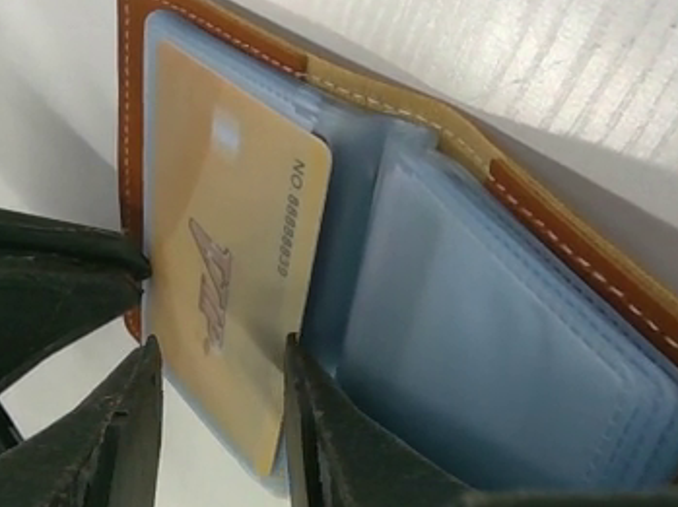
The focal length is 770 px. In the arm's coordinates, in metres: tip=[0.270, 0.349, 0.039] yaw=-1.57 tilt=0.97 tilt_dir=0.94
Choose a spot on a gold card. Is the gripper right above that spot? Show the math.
Gold card: pixel (237, 181)
Spot straight below the gripper: (264, 346)
Error right in the image ≈ -0.006 m
Error up in the image ≈ 0.033 m
Image right, in the arm's axes = (cos(yaw), sin(yaw)) = (cos(-1.57), sin(-1.57)) = (0.001, -1.000)
Image up, in the arm's axes = (-sin(yaw), cos(yaw)) = (1.000, 0.001)
Move = error right * image right + error up * image up = -0.006 * (0.001, -1.000) + 0.033 * (1.000, 0.001) = (0.033, 0.006) m
New position = tip + move = (0.270, 0.349) + (0.033, 0.006) = (0.303, 0.355) m
Length of the move = sqrt(0.033^2 + 0.006^2) = 0.034 m
Lined up (within 0.02 m)? 0.034 >= 0.02, so no
